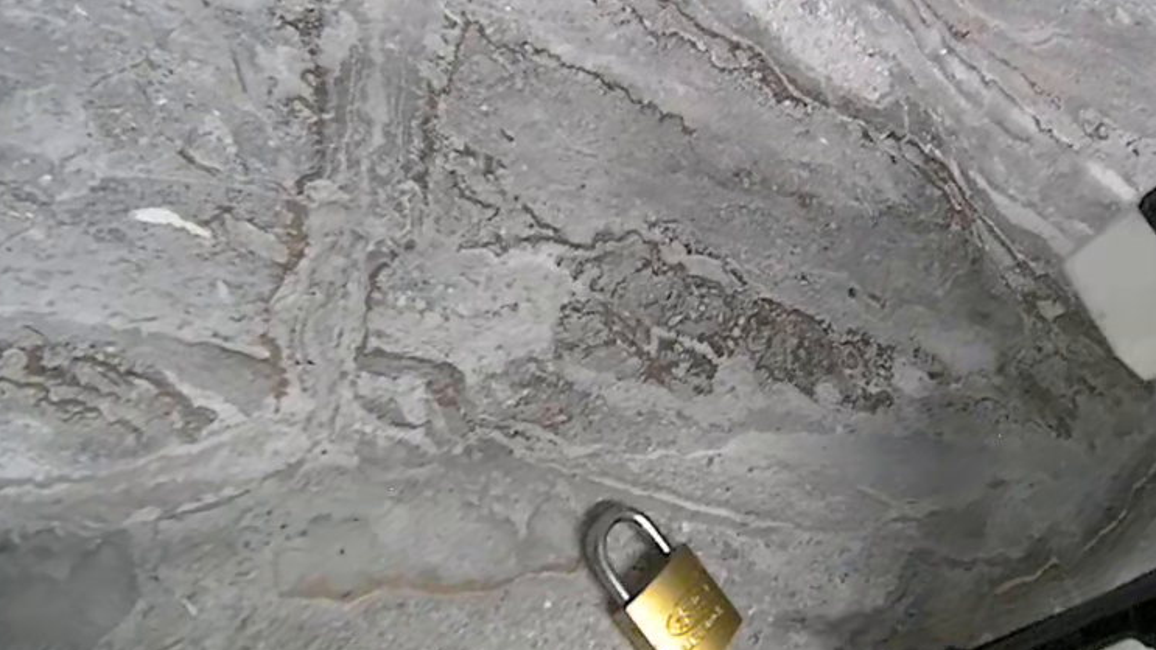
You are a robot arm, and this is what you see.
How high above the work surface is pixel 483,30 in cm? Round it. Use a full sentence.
Measured up from the work surface, pixel 483,30 is at 0 cm.
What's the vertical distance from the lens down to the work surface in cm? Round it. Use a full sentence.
The camera is 22 cm above the work surface.
